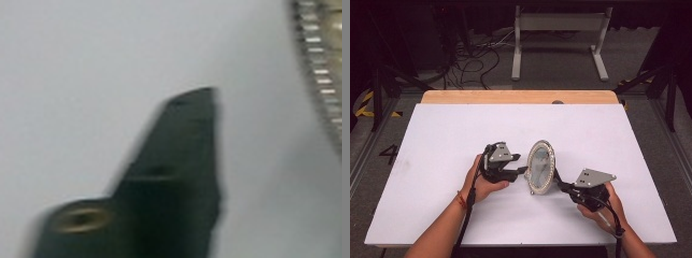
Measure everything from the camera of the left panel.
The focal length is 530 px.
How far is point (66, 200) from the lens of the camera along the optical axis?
165 mm

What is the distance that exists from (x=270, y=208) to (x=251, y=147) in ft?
0.08

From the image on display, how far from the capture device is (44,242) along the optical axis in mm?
75

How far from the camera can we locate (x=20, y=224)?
162mm

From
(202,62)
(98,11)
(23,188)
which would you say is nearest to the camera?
(23,188)

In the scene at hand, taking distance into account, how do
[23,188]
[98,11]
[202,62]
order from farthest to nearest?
[98,11] > [202,62] > [23,188]

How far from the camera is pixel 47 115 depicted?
190 millimetres

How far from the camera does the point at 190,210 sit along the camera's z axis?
0.267 ft

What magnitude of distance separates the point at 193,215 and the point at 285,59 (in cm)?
12.1

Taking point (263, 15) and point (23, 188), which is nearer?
point (23, 188)

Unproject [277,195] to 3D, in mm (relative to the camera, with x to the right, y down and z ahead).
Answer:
(32, 20, 153)

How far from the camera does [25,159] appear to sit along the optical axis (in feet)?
0.58

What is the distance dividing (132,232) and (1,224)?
0.09 metres

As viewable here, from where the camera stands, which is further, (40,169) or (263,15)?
(263,15)

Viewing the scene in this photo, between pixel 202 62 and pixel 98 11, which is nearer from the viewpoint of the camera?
pixel 202 62

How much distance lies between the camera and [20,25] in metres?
0.22

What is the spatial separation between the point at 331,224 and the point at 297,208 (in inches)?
0.44

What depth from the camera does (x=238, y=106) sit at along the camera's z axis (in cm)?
17.9

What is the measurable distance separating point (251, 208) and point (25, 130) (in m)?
0.08

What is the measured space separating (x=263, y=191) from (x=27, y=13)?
128mm

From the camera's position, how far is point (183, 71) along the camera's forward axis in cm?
19.4

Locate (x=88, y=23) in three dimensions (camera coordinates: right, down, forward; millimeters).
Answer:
(-31, -41, 220)

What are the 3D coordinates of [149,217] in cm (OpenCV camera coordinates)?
(-0.3, 1.3, 8.2)
